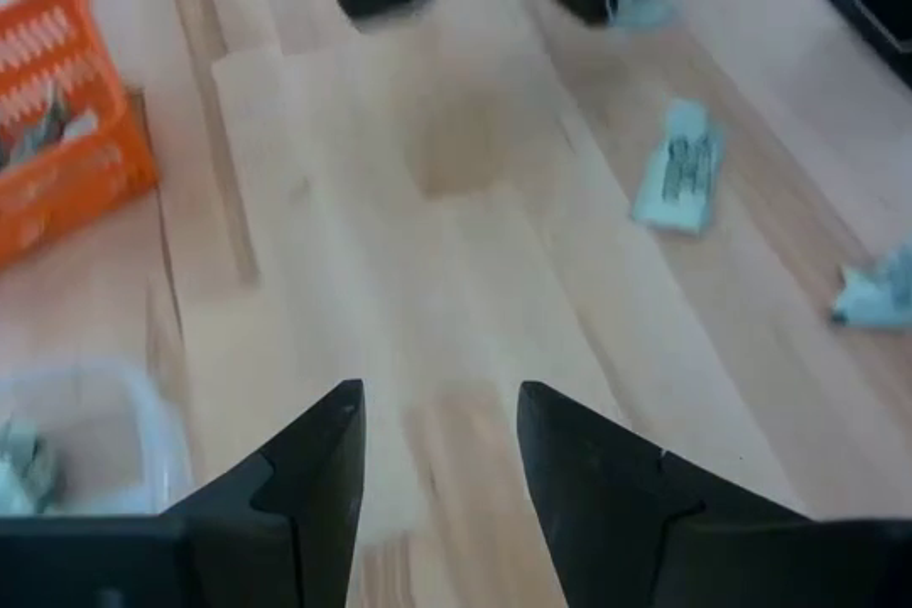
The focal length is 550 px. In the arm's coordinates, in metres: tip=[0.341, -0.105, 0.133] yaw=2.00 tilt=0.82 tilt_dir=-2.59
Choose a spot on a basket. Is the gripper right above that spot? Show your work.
Basket: pixel (29, 49)
Spot straight below the gripper: (461, 493)
Offset right in the image ~ -0.224 m
Offset up in the image ~ 0.232 m
Image right, in the arm's axes = (cos(yaw), sin(yaw)) = (cos(2.00), sin(2.00)) = (-0.416, 0.909)
Image up, in the arm's axes = (-sin(yaw), cos(yaw)) = (-0.909, -0.416)
Move = offset right * image right + offset up * image up = -0.224 * (-0.416, 0.909) + 0.232 * (-0.909, -0.416) = (-0.118, -0.300) m
New position = tip + move = (0.341, -0.105) + (-0.118, -0.300) = (0.223, -0.405) m
Distance to move = sqrt((-0.118)**2 + (-0.300)**2) = 0.322 m
Lined up (within 0.02 m)? 0.322 >= 0.02, so no
